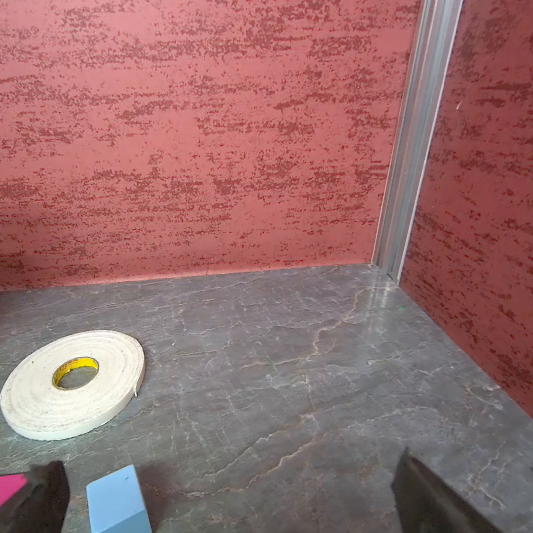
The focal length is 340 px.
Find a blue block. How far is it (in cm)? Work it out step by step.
Position in the image: (121, 529)
Endpoints: (90, 521), (144, 506)
Apparent size = √((144 - 90)² + (521 - 506)²) = 56 px
True size ≈ 3.1 cm
Distance = focal length × true size / apparent size = 340 × 3.1 / 56 = 18.8 cm
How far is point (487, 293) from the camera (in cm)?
35.8
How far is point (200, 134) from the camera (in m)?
0.418
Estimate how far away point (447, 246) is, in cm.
41.2
